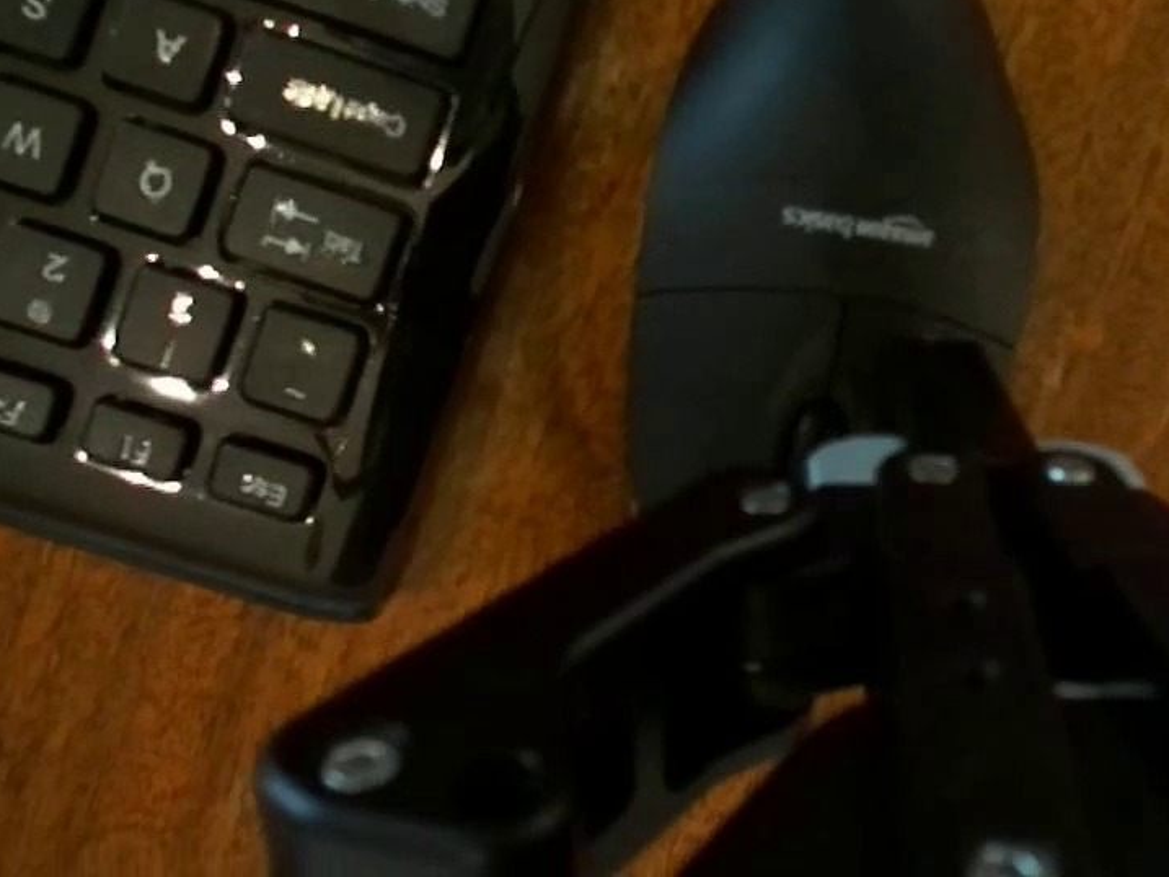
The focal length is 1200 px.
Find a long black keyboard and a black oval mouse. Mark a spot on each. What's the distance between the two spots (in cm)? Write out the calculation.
Long black keyboard: pixel (62, 46), depth ≈ 17.0 cm
Black oval mouse: pixel (843, 95), depth ≈ 17.1 cm
Difference across the image ≈ 11.1 cm
Depth difference = 17.1 - 17.0 = 0.1 cm
Total distance = sqrt(difference across the image^2 + depth difference^2) = sqrt(11.1^2 + 0.1^2) = 11.1 cm
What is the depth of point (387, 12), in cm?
17.5
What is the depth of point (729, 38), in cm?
18.0
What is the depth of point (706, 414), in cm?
17.8
